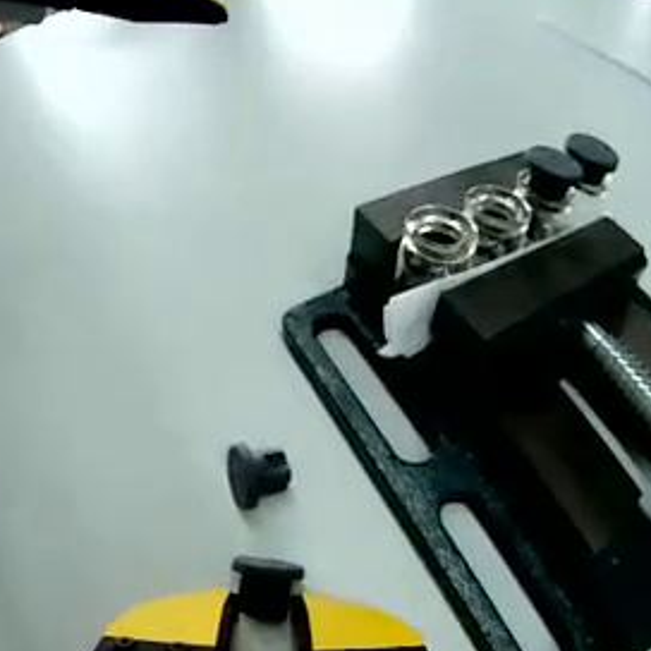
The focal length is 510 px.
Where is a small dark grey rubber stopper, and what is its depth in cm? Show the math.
Location: (259, 472)
Opposite edges: (228, 476), (290, 476)
Size in the image = 290 - 228 = 62 px
Real size ≈ 1.7 cm
Depth = focal length · real size / size in the image = 510 · 1.7 / 62 = 14.0 cm
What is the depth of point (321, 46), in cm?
33.7
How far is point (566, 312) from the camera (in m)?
0.121
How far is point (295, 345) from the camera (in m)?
0.169
